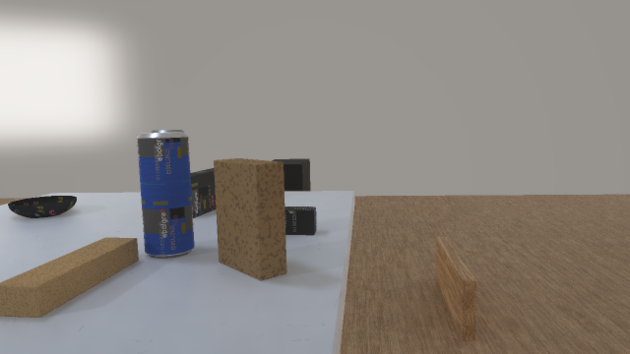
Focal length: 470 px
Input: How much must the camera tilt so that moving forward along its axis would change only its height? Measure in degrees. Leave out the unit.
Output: 83
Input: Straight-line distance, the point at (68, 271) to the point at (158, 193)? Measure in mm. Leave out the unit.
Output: 127
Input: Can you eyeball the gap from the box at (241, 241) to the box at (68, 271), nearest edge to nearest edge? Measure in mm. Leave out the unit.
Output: 89
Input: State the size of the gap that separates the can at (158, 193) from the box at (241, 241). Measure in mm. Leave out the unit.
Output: 49
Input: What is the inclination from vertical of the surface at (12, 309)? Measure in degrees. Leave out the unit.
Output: 0
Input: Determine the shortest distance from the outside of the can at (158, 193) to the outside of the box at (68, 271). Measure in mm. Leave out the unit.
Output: 11
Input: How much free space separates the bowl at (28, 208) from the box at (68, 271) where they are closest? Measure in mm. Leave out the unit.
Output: 294
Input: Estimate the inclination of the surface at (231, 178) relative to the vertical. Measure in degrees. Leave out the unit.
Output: 0
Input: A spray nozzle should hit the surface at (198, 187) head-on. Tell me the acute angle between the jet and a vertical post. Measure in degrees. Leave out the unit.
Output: 90
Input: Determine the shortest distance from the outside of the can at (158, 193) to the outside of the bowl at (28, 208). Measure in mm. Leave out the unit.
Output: 295
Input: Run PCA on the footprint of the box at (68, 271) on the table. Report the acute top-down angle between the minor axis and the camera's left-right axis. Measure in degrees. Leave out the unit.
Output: 8
